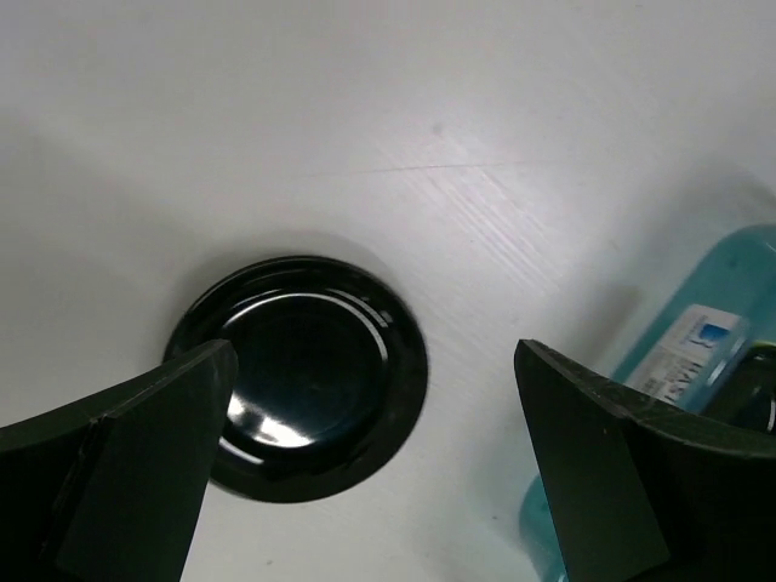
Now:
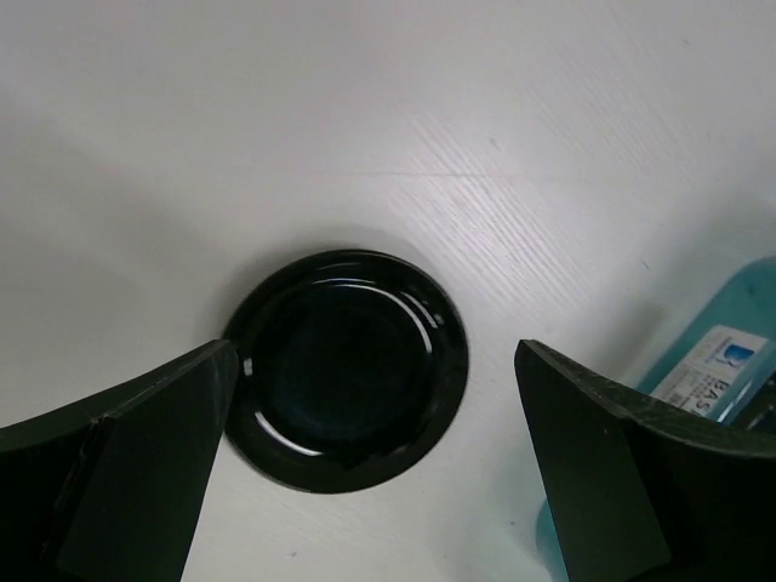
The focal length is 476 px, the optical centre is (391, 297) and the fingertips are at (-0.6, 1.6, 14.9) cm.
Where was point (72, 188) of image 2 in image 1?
out of view
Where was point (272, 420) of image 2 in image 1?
[225, 432]
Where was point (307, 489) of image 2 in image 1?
[269, 500]
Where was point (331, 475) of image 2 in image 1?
[293, 485]
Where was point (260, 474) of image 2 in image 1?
[219, 488]
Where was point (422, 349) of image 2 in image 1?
[377, 356]
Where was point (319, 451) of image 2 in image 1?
[277, 461]
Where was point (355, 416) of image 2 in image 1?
[313, 424]
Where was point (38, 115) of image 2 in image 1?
out of view
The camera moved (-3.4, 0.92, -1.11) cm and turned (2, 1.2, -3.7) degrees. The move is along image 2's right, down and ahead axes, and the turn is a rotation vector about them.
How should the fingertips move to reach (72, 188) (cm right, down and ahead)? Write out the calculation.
Same point in image 1: out of view, so can't triangulate
Depth by eye ≈ 22.7 cm
Right of the camera ≈ -15.4 cm
Down from the camera ≈ -5.3 cm
Offset = (right, down, depth) - fingertips = (-15.4, -5.3, 22.7) - (-0.6, 1.6, 14.9) = (-14.8, -6.9, 7.8) cm
Between the fingers? no
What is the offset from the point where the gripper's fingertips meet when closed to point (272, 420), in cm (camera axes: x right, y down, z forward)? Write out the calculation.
Same point in image 1: (225, 432)
Lens distortion: small
Without the rotation = (225, 432) rotated by (-2, -1.2, 3.7) degrees = (203, 440)
Parallax in x = 203 - 272 = -69 px
Pixels from centre = 203 - 391 = -188 px
Depth = (focal length × move right - pixels from centre × move ahead) / parallax = (476 × (-3.4) - (-188) × (-1.11)) / (-69) = (-1618.4 - 208.68) / (-69) = -1827.08 / (-69) = 26.5 cm
Right of the camera = (x - centre x) × depth / focal length = (272 - 391) × 26.5 / 476 = -6.6 cm
Down from the camera = (y - centre y) × depth / focal length = (420 - 297) × 26.5 / 476 = 6.8 cm
Offset = (right, down, depth) - fingertips = (-6.6, 6.8, 26.5) - (-0.6, 1.6, 14.9) = (-6.0, 5.2, 11.6) cm
Between the fingers? no
